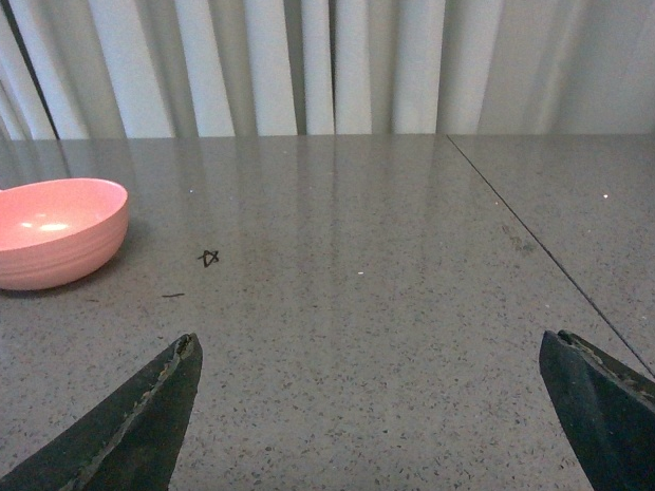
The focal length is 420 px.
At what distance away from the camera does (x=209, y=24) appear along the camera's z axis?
2.121 feet

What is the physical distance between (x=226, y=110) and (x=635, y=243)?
1.991 ft

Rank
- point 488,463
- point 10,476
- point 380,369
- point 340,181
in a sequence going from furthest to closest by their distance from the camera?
point 340,181
point 380,369
point 488,463
point 10,476

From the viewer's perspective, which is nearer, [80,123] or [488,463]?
[488,463]

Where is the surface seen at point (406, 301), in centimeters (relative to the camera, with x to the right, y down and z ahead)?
(6.0, 4.3, 32.2)

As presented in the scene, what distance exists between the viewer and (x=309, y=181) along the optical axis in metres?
0.539

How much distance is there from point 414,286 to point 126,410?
0.287 metres

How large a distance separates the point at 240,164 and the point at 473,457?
488 mm

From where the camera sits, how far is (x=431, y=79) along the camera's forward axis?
69.9 centimetres

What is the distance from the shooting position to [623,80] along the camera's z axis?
0.695m

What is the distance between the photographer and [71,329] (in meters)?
0.293

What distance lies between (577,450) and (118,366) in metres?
0.259

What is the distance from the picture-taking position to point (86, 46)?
2.229 feet

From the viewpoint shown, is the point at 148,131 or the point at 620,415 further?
the point at 148,131

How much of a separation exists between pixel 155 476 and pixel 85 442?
2.0cm

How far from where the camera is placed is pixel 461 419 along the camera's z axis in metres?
0.230

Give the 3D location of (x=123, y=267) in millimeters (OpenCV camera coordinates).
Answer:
(-178, 19, 363)

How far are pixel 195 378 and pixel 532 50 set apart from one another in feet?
2.572

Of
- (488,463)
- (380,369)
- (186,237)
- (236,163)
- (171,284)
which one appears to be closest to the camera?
(488,463)

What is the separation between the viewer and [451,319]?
303 mm

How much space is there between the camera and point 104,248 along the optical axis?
1.085ft

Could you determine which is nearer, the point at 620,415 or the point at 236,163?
the point at 620,415

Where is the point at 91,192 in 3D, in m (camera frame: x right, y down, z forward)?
(-0.224, -0.050, 0.395)
